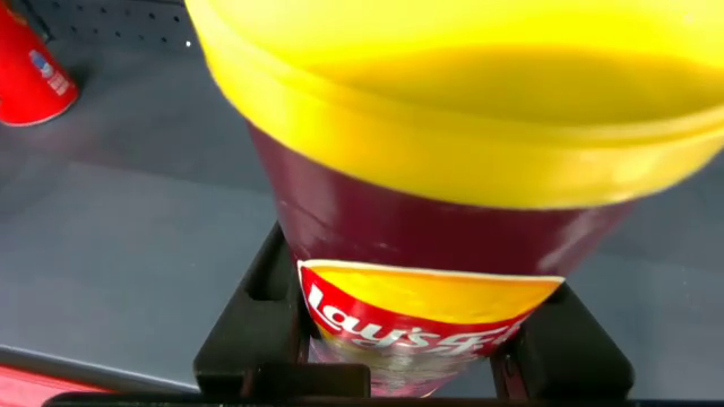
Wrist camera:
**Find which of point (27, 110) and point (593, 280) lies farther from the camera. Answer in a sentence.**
Out of point (27, 110) and point (593, 280), the one further from the camera is point (27, 110).

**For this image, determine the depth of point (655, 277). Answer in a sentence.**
The range from the camera to point (655, 277) is 255 millimeters.

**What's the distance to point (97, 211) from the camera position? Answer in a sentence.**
Measured from the camera, point (97, 211) is 269 millimeters away.

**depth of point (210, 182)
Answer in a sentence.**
Point (210, 182) is at a depth of 289 millimeters.

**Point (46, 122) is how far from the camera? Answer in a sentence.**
Point (46, 122) sits 321 millimeters from the camera.

